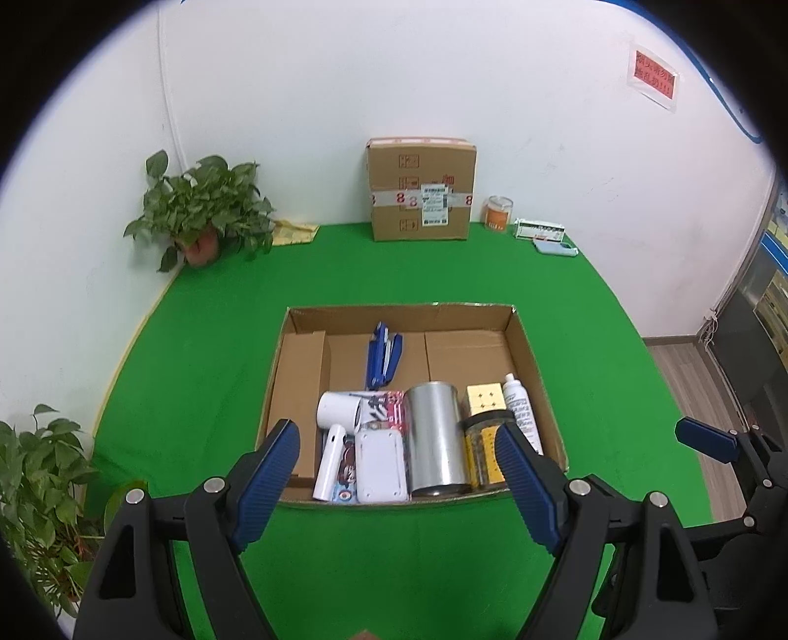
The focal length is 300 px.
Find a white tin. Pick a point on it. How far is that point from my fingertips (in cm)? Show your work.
Where the fingertips would meet: at (392, 417), depth ≈ 13.1 cm
White tin: at (382, 465), depth ≈ 39.0 cm
Ahead = object depth - fingertip depth = 39.0 - 13.1 = 25.9 cm
Right of the fingertips ≈ -1.4 cm
Down from the fingertips ≈ 14.0 cm
Straight-line distance = √(ahead² + right² + down²) = √(25.9² + (-1.4)² + 14.0²) = 29.5 cm
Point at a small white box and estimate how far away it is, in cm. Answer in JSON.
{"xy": [540, 229], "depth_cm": 83.5}
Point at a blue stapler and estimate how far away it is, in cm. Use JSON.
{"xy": [383, 355], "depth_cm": 52.5}
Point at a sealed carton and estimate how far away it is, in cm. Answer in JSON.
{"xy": [421, 190], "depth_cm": 72.8}
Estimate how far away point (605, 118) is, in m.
0.591
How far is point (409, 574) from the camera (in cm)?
31.6
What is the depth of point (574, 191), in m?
0.808
